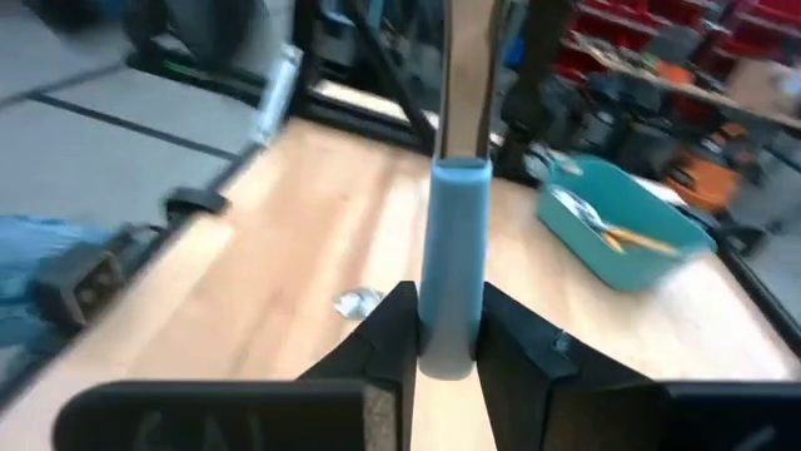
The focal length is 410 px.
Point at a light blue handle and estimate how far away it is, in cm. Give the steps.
Position in the image: (452, 286)
Opposite edges: (423, 265), (483, 271)
Apparent size = sqrt((483 - 423)**2 + (271 - 265)**2) = 60 px
Physical size ~ 1.2 cm
Distance = focal length * physical size / apparent size = 410 * 1.2 / 60 = 8.2 cm
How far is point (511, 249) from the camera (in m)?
0.514
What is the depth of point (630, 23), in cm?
354.1
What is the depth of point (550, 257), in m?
0.521
